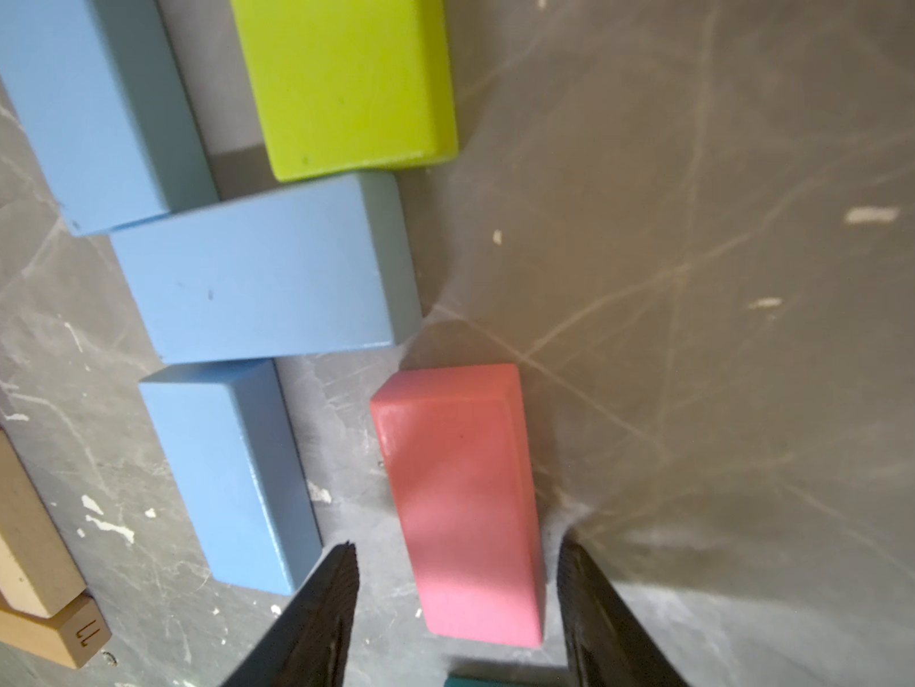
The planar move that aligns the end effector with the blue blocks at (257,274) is 3.8cm to the left and 6.6cm up.
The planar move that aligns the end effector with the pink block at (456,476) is 0.1cm to the right and 3.1cm up.
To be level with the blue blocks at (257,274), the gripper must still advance 1.0cm.
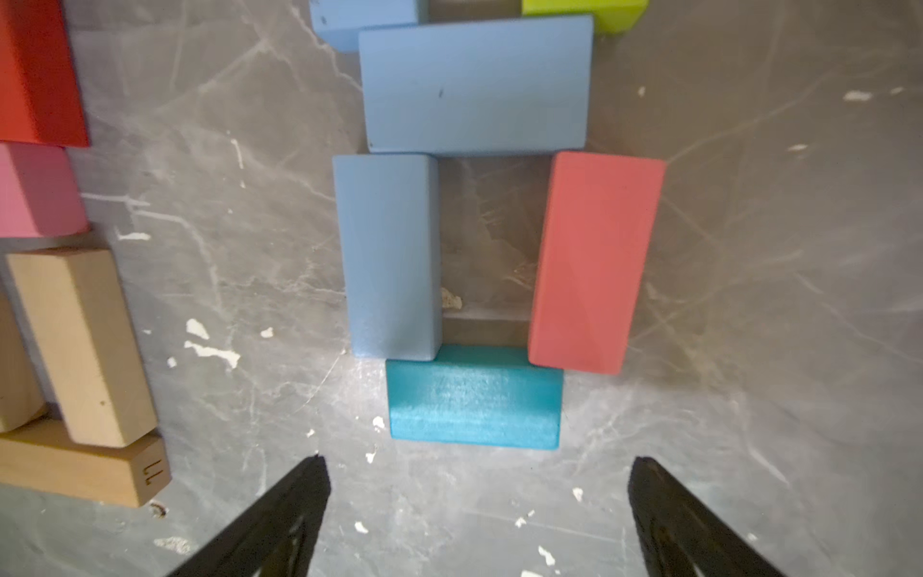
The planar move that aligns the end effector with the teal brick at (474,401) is 0.0cm to the right and 0.7cm up.
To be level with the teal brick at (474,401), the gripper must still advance 2.0cm.
